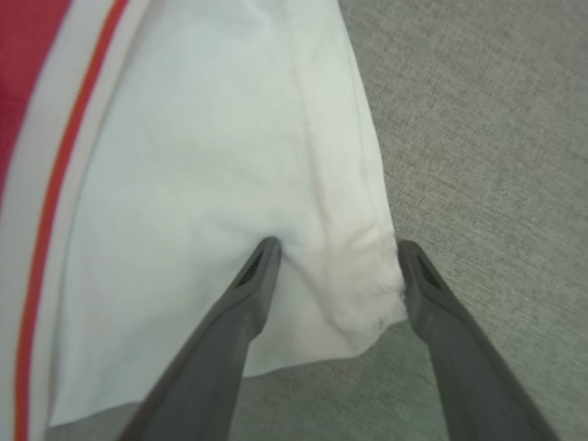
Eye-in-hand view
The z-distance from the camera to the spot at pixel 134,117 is ten centimetres.
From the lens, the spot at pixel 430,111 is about nine centimetres away.
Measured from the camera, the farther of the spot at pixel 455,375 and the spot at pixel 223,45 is the spot at pixel 223,45.
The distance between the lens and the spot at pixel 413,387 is nine centimetres.
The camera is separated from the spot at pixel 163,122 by ten centimetres.
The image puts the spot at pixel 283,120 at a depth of ten centimetres.
